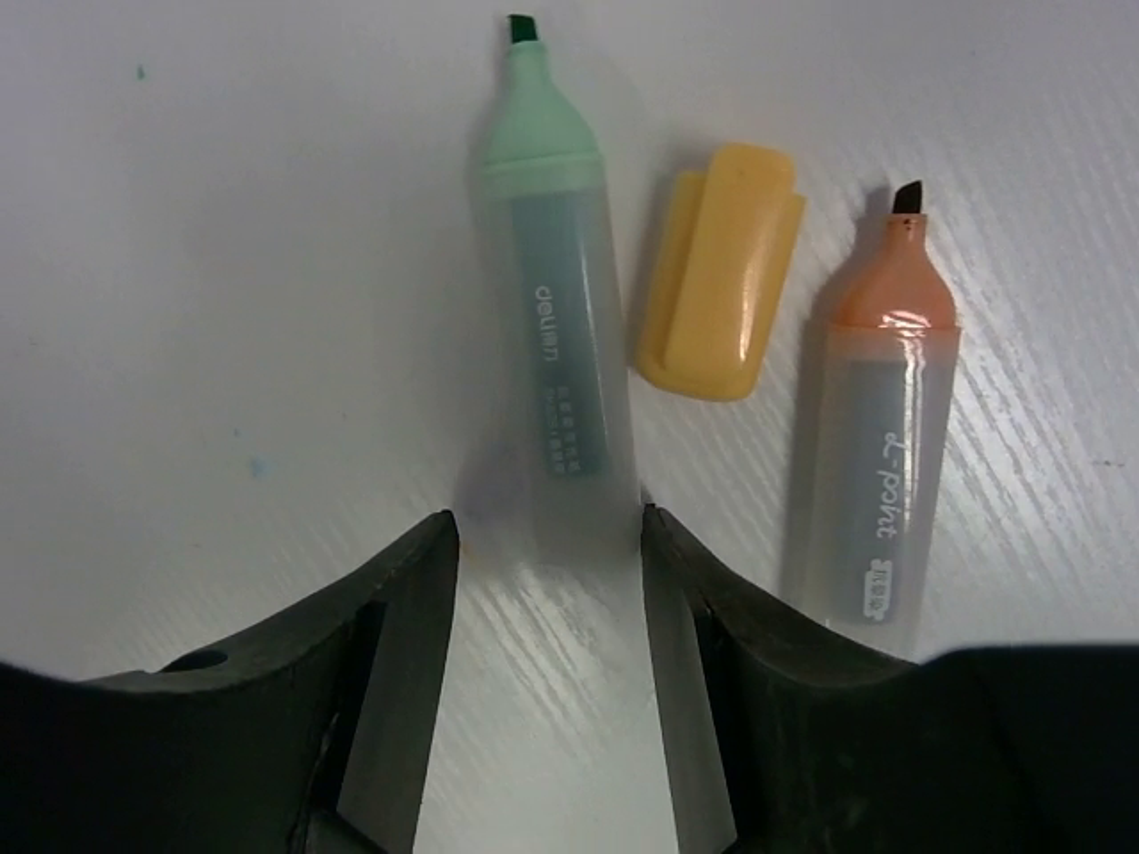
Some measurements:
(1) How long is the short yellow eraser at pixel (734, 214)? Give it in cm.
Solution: 4.4
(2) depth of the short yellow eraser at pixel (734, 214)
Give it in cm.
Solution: 12.0
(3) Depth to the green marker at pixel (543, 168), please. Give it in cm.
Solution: 13.1
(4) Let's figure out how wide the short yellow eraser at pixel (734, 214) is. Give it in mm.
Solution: 23
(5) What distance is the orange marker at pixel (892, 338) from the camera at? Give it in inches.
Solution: 5.0
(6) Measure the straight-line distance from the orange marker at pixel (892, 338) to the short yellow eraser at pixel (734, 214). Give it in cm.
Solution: 3.7
